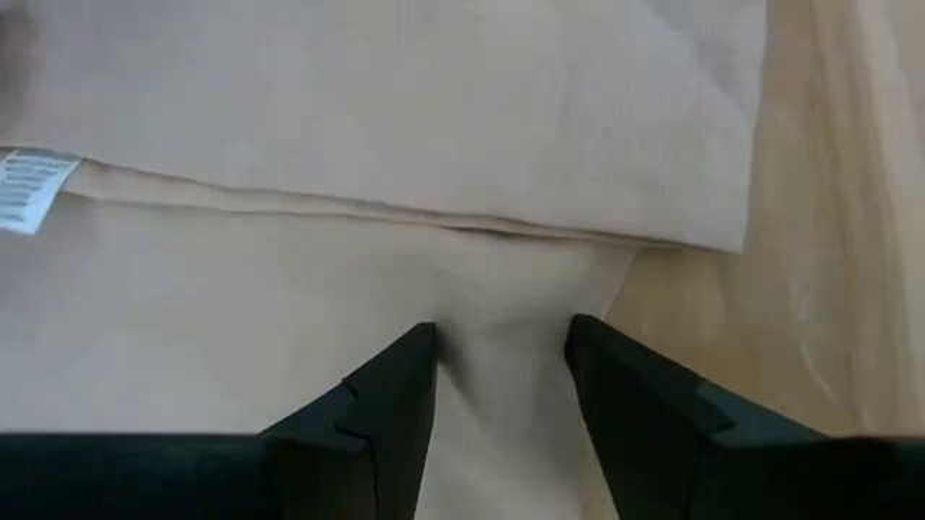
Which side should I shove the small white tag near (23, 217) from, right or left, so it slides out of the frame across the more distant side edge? left
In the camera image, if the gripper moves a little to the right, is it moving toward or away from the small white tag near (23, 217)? away from
